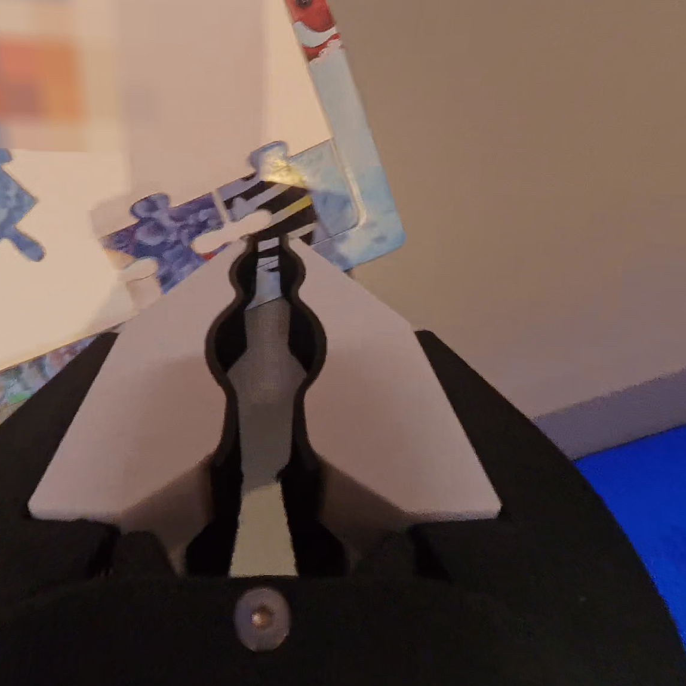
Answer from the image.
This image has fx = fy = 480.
> Give me the range from the camera to the spot at <193, 289>. [centimeters] Just the number.
10.2
> Measure how far the spot at <422, 390> and the spot at <410, 330> are from each other. [centimeters] Just the number.
1.7
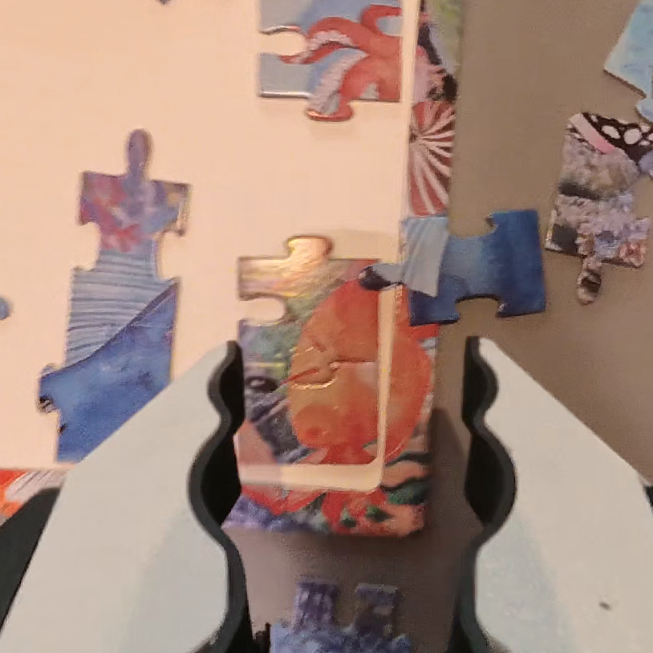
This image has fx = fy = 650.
> Give me the range from the camera to the spot at <357, 521>. [centimeters] Just the number.
20.8
> Measure how far the spot at <651, 133> and the spot at <436, 167> are from each other. [centimeters] Just the number.
7.4
